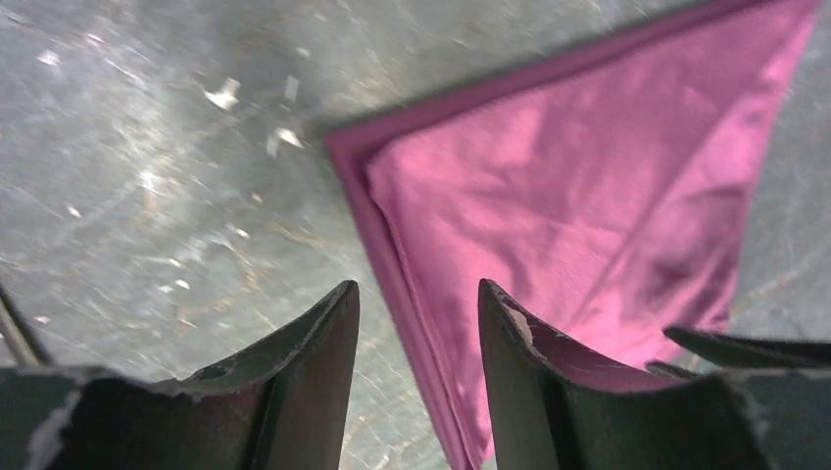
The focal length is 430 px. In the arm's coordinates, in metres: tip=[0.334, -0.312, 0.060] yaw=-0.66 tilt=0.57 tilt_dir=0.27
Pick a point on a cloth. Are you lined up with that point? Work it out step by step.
Cloth: pixel (558, 181)
Spot straight below the gripper: (380, 237)
Gap right in the picture ≈ 0.092 m
Gap up in the picture ≈ 0.016 m
Picture right, in the arm's axes = (cos(yaw), sin(yaw)) = (cos(-0.66), sin(-0.66)) = (0.790, -0.613)
Picture up, in the arm's axes = (-sin(yaw), cos(yaw)) = (0.613, 0.790)
Move = gap right × picture right + gap up × picture up = 0.092 × (0.790, -0.613) + 0.016 × (0.613, 0.790) = (0.082, -0.044) m
Target = tip + move = (0.334, -0.312) + (0.082, -0.044) = (0.416, -0.356) m
Distance to move = √(0.082² + (-0.044)²) = 0.093 m
Lined up (within 0.02 m)? 0.093 ≥ 0.02, so no
